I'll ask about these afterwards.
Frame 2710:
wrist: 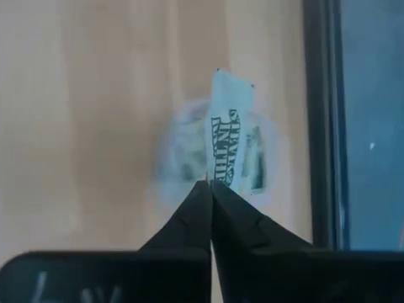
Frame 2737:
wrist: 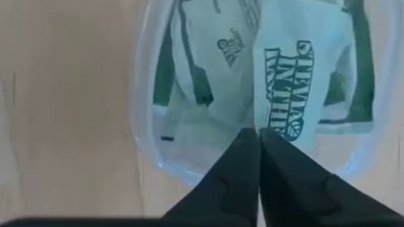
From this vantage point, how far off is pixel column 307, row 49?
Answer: 10.7cm.
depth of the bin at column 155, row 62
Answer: 11.7cm.
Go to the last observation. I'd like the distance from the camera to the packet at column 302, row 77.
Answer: 10.7cm.
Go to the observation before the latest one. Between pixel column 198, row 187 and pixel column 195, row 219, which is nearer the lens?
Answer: Pixel column 195, row 219.
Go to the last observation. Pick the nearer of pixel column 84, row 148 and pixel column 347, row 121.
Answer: Pixel column 347, row 121.
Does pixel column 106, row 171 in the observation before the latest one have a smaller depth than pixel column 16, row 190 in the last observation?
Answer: No.
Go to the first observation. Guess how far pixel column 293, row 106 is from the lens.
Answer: 29.8cm.
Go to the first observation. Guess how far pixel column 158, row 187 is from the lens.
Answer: 22.5cm.
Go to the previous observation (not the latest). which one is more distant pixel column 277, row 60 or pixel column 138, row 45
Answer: Pixel column 277, row 60.
